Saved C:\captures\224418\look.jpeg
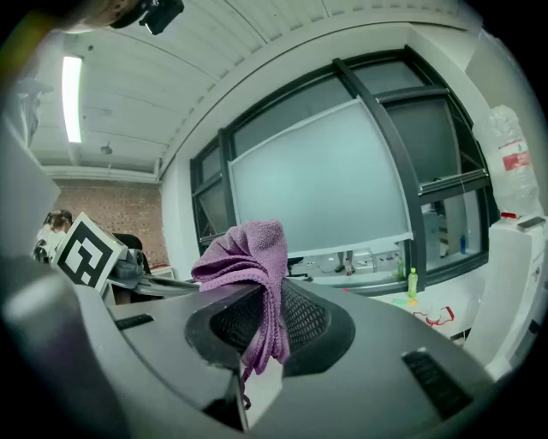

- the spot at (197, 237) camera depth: 1.942 m
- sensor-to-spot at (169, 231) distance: 2.057 m
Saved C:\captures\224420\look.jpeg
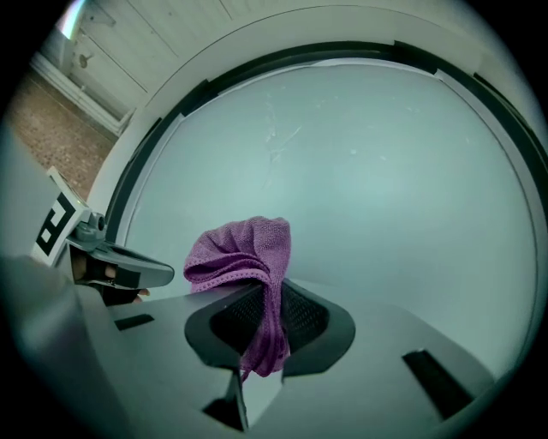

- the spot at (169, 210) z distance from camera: 0.316 m
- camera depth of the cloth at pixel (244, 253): 0.101 m
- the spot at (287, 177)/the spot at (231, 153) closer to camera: the spot at (287, 177)
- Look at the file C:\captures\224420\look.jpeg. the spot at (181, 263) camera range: 0.235 m
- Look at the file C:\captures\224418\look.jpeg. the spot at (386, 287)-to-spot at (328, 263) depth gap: 0.677 m
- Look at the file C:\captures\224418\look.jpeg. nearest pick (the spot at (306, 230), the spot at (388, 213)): the spot at (388, 213)
